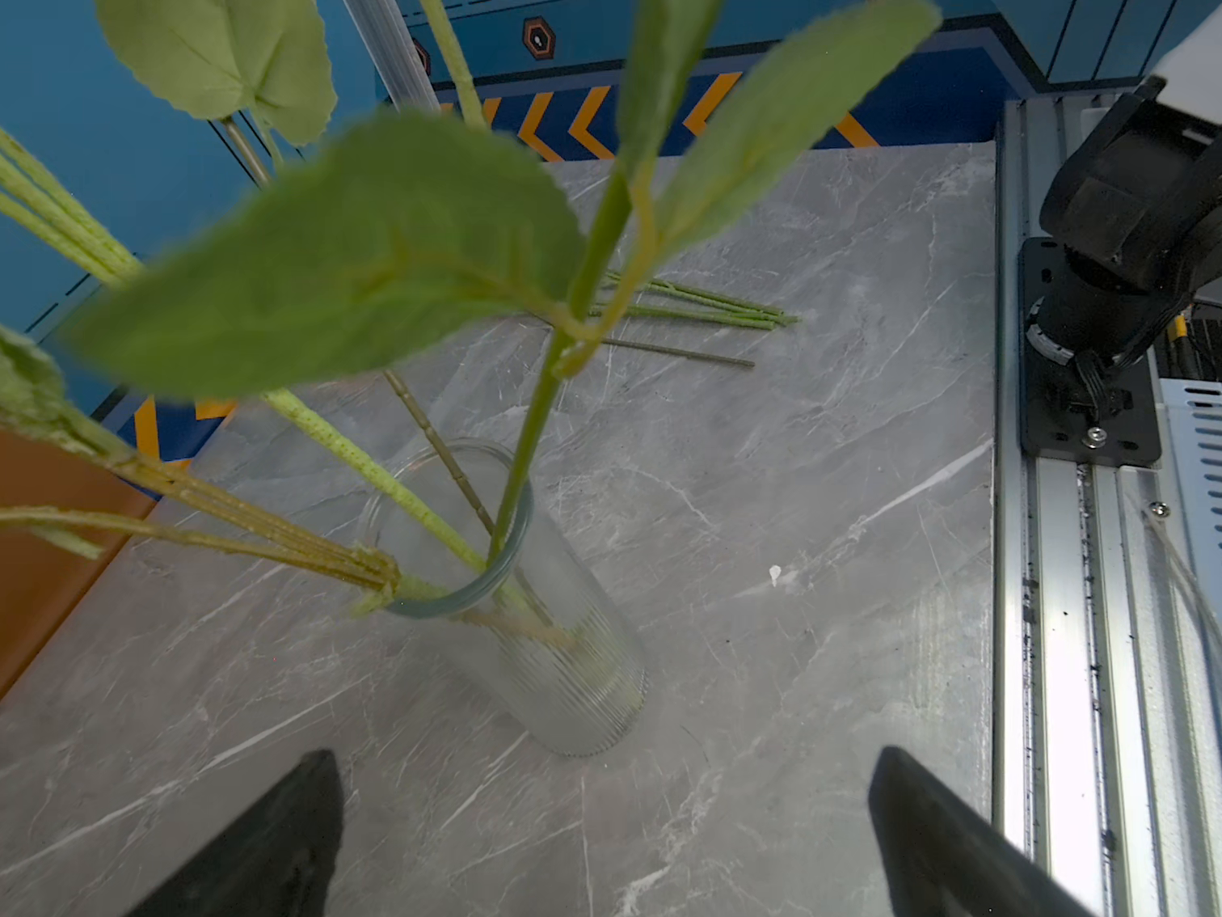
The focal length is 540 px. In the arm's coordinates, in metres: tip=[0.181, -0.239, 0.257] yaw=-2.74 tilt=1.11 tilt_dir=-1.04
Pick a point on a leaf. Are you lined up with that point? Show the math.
Leaf: at (220, 52)
Where the gripper would land, going straight down: (716, 857)
Gap right in the picture ≈ -0.102 m
Gap up in the picture ≈ 0.180 m
Picture right, in the arm's axes = (cos(yaw), sin(yaw)) = (cos(-2.74), sin(-2.74)) = (-0.920, -0.391)
Picture up, in the arm's axes = (-sin(yaw), cos(yaw)) = (0.391, -0.920)
Move = gap right × picture right + gap up × picture up = -0.102 × (-0.920, -0.391) + 0.180 × (0.391, -0.920) = (0.164, -0.126) m
Target = tip + move = (0.181, -0.239) + (0.164, -0.126) = (0.345, -0.365) m
Distance to move = √(0.164² + (-0.126)²) = 0.207 m
Lined up (within 0.02 m)? 0.207 ≥ 0.02, so no
